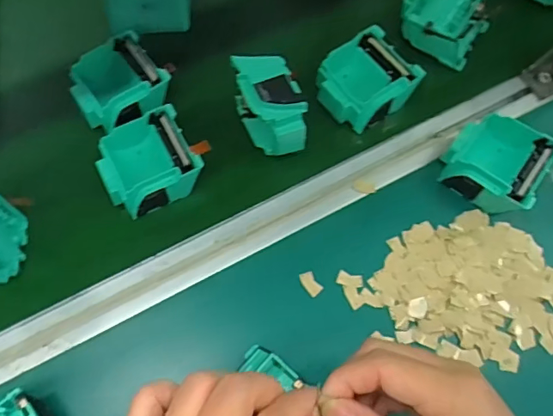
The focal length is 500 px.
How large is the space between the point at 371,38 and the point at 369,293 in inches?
9.55

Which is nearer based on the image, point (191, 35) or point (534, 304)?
point (534, 304)

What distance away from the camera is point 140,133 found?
454mm

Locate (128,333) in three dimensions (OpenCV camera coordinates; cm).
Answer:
(-12.1, 10.3, 41.3)

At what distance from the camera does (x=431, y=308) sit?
0.40 meters

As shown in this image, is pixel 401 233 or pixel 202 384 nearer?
pixel 202 384

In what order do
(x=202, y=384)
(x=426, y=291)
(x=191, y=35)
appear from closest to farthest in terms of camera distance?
1. (x=202, y=384)
2. (x=426, y=291)
3. (x=191, y=35)

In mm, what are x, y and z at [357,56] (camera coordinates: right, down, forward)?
(78, -146, 487)

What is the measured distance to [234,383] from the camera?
231mm

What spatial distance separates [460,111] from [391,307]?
203 mm

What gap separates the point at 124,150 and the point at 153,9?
151 mm

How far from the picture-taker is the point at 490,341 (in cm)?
40.0

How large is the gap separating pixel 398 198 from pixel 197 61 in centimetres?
24.3

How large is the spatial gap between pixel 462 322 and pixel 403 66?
23.5cm

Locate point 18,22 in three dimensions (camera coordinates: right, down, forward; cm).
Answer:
(-27.6, -19.8, 53.9)

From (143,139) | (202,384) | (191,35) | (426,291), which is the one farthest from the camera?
(191,35)

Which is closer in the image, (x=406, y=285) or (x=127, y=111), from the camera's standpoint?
(x=406, y=285)

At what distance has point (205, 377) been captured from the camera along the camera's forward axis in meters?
0.24

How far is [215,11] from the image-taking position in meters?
0.53

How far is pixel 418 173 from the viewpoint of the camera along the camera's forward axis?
45.9cm

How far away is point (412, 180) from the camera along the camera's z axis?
45.5 centimetres

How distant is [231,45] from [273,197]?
0.17 m

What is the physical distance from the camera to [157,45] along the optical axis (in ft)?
1.70
